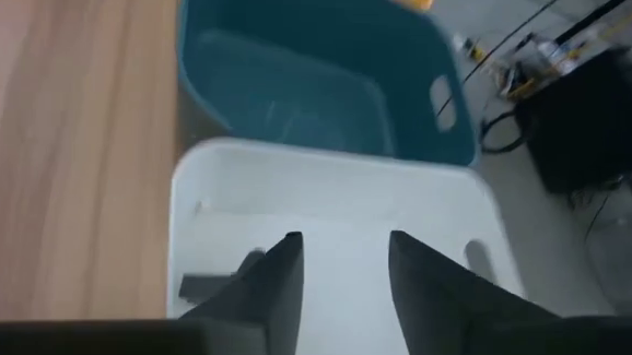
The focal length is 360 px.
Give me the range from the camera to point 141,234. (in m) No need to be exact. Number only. 0.20
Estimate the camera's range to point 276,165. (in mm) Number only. 176
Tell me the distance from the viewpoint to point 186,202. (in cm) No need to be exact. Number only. 15
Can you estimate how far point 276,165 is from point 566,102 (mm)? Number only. 2313
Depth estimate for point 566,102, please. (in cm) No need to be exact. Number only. 196
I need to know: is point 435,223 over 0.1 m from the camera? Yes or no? Yes.
